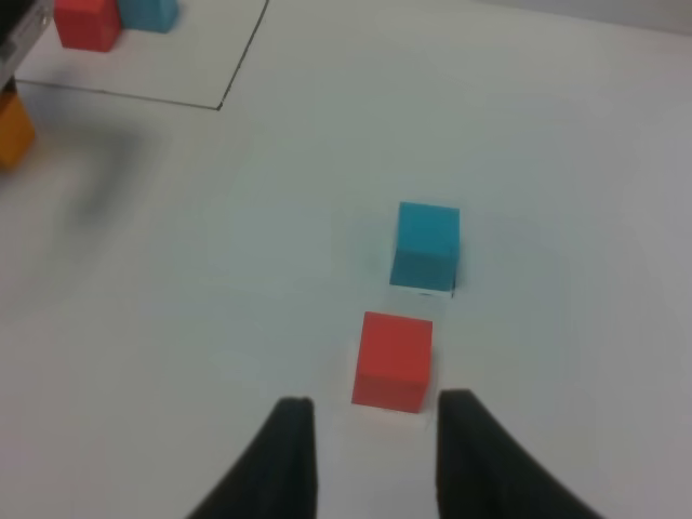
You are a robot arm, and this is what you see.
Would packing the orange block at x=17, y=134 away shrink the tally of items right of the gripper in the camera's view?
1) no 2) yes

1

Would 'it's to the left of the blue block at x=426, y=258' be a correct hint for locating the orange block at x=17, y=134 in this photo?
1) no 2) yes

2

